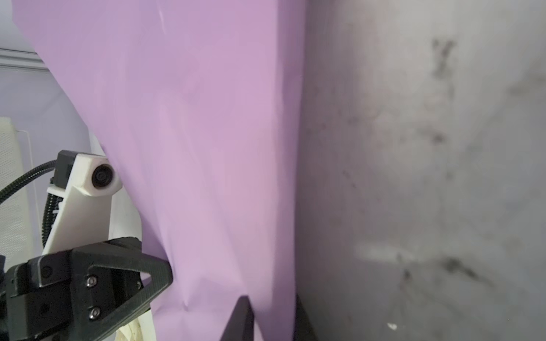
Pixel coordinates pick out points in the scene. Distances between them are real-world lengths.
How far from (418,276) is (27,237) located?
0.69m

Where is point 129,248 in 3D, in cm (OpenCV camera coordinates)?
(-12.0, 6.1, 20.4)

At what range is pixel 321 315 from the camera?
0.09 metres

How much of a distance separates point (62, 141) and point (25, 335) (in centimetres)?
62.4

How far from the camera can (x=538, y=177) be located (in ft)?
0.15

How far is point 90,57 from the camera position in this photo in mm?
156

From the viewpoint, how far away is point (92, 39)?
14.7cm

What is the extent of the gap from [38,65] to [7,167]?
0.898ft

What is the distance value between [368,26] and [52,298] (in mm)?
245

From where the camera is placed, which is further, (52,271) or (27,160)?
(27,160)

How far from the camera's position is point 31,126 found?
0.58 metres

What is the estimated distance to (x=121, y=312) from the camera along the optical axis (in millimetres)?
175

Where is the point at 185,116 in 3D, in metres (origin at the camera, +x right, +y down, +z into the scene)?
(-0.035, -0.020, 0.098)

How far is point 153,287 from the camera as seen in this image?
175mm

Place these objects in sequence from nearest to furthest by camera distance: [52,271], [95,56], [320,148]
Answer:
[320,148] → [95,56] → [52,271]

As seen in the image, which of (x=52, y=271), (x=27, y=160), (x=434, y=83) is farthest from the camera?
(x=27, y=160)

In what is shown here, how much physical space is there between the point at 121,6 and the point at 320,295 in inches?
6.04

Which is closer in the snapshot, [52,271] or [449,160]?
[449,160]

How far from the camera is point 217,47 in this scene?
0.08 m

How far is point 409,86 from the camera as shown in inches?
2.29

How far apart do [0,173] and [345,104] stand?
66.2 centimetres

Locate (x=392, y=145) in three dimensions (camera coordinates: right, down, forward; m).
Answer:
(0.030, -0.006, 0.063)

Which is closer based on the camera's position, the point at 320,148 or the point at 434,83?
the point at 434,83
